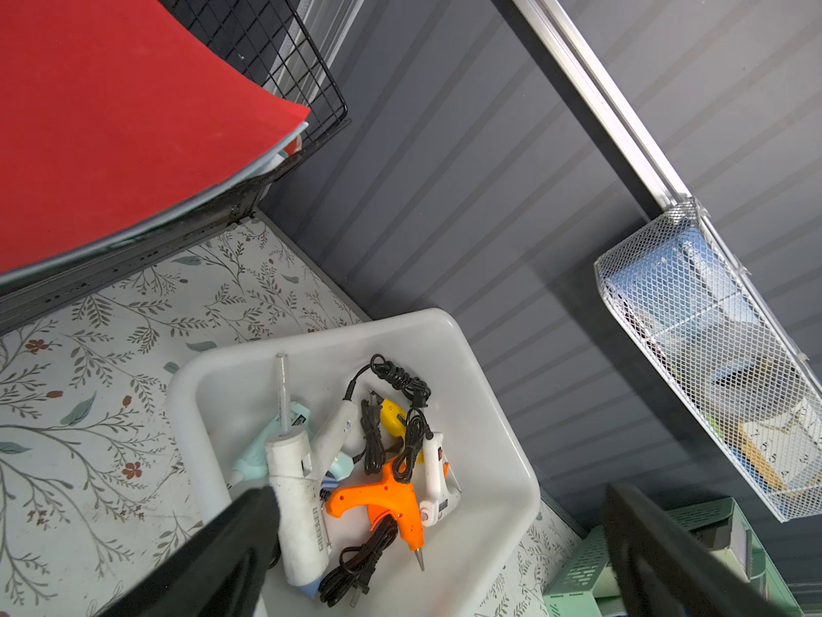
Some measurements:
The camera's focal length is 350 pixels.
From where this photo was taken, how far away is the pale blue glue gun at x=252, y=461, in centimetres? Format: JSON

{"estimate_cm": 36.3}

Is the orange glue gun at x=389, y=497 less than 80 centimeters away from the gripper tips or not? Format: JSON

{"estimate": true}

In order to align with the pale blue glue gun at x=252, y=461, should the arm translate left or right? Format: JSON

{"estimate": "left"}

